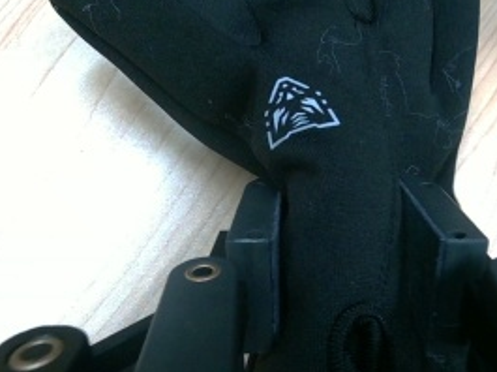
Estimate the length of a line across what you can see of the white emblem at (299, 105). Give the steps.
True size ≈ 1.4 cm
Edges: (262, 119), (322, 97)
Size in the image = √((322 - 262)² + (119 - 97)²) = 64 px
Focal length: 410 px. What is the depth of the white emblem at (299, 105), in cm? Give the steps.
Depth = focal length × true size / size in the image = 410 × 1.4 / 64 = 9.0 cm
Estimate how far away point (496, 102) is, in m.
0.150
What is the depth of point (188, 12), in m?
0.091
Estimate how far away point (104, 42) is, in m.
0.095
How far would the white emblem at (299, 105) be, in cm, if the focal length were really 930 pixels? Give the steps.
Depth = focal length × true size / size in the image = 930 × 1.4 / 64 = 20.3 cm
